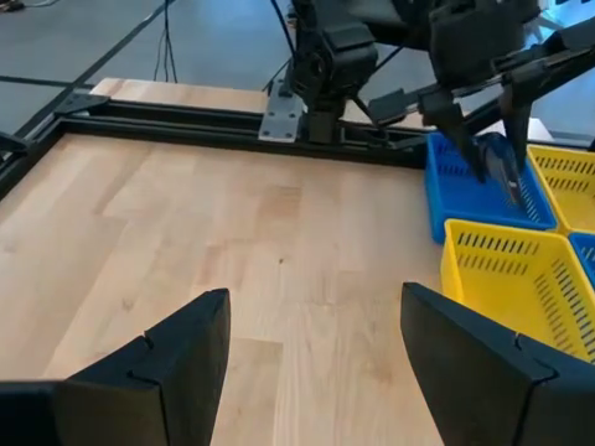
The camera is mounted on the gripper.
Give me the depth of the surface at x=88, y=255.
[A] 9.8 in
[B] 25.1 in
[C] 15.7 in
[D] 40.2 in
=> C
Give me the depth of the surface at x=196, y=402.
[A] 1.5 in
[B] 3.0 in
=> B
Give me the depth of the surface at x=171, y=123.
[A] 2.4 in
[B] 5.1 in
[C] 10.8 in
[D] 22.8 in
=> D
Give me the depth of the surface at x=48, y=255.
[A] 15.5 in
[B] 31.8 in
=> A
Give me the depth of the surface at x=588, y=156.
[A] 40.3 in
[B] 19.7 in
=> B
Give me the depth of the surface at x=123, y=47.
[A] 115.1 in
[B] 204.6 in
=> A
